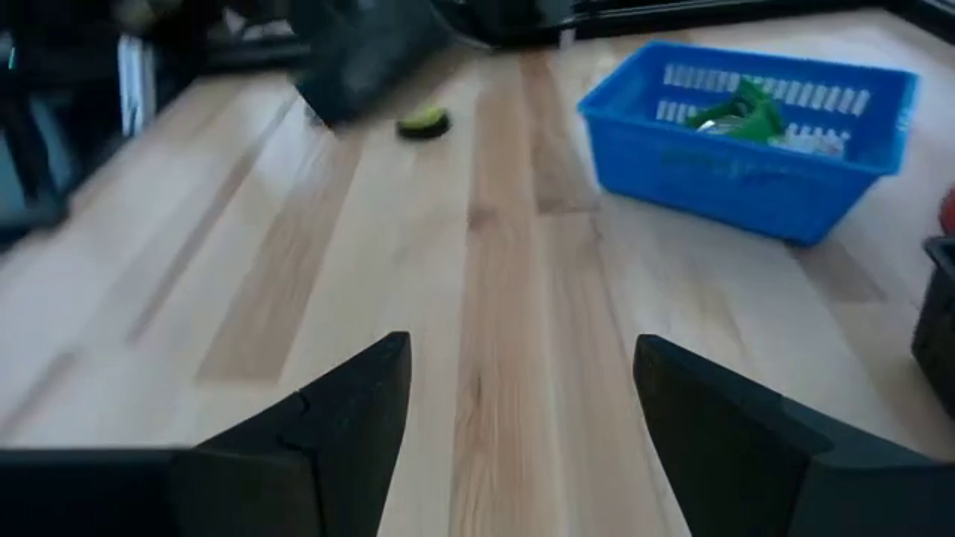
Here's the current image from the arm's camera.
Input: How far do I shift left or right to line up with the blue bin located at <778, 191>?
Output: To be in line with the blue bin located at <778, 191>, the fingertips should slide 5.5 inches to the right.
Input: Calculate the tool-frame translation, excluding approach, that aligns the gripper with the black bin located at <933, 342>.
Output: The in-plane displacement from the gripper axis to the black bin located at <933, 342> amounts to 6.5 inches to the right and 1.4 inches down.
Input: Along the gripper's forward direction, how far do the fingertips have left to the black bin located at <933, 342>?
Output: The gripper's remaining advance to be level with the black bin located at <933, 342> is 2.7 inches.
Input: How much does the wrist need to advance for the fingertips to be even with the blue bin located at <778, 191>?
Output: The remaining forward travel before the fingers are even with the blue bin located at <778, 191> is 5.7 inches.
